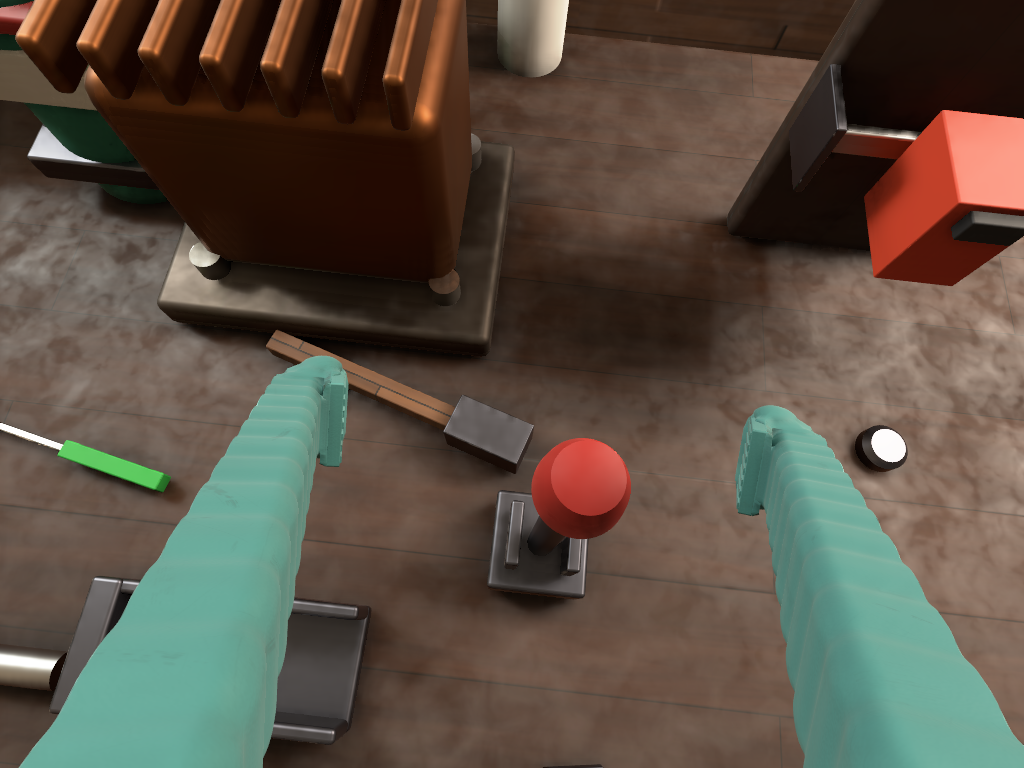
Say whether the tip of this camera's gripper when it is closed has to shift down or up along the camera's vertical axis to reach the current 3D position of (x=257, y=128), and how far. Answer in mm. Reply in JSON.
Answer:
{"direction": "up", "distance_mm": 233}

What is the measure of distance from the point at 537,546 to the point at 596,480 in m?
0.26

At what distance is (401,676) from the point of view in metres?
0.63

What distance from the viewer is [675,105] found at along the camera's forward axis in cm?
91.3

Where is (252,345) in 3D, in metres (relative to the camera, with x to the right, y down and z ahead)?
(-0.322, -0.048, 0.753)

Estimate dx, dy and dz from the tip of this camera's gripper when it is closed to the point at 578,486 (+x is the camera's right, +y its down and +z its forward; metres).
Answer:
(0.020, 0.032, 0.012)

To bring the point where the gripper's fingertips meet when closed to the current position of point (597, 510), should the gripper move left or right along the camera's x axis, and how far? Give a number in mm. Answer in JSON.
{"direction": "right", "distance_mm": 29}

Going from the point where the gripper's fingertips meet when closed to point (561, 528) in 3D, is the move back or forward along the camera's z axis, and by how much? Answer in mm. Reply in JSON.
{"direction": "forward", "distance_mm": 30}

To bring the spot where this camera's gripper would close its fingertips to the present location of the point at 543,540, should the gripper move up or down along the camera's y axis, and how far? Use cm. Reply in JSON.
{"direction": "down", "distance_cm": 10.9}

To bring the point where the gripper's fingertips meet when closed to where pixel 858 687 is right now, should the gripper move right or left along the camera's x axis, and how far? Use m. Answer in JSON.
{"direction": "right", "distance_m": 0.039}

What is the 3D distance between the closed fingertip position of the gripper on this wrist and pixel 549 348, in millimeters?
469

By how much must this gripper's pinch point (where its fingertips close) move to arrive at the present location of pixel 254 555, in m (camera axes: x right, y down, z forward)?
(-0.062, 0.010, -0.191)

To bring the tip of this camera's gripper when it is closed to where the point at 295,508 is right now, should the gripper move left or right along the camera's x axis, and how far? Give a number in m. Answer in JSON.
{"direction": "left", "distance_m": 0.065}

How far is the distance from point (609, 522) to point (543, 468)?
4.5 centimetres

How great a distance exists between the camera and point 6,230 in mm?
798

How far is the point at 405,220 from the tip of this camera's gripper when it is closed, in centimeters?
37.1

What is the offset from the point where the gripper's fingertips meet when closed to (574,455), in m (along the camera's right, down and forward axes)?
(0.018, 0.017, 0.019)

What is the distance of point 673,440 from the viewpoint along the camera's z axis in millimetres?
729

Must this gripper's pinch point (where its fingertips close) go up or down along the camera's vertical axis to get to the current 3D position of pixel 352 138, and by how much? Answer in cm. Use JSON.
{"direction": "up", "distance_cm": 22.4}

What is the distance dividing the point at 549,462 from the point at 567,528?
37 millimetres
